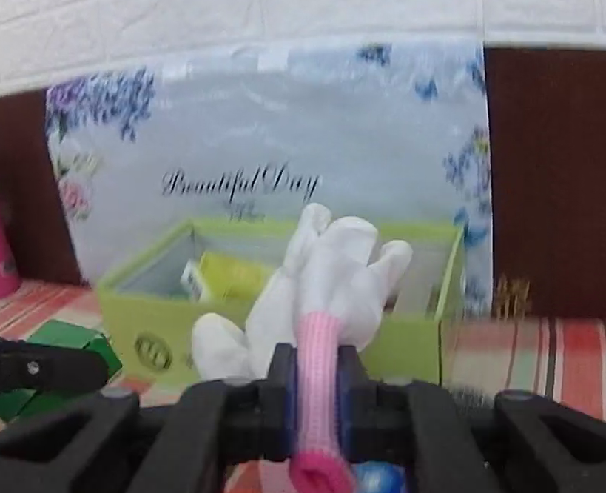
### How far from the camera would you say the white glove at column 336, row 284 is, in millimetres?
Somewhere near 149 mm.

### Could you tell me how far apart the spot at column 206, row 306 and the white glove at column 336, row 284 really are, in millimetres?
That's roughly 259 mm.

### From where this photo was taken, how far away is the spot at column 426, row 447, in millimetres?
I'd estimate 74 mm.

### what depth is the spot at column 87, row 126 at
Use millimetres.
It's roughly 572 mm from the lens.

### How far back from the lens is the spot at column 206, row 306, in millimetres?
It's about 394 mm away.

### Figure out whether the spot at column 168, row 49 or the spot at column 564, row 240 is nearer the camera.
The spot at column 564, row 240 is the nearer one.

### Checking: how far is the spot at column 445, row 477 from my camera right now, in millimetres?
Roughly 66 mm.

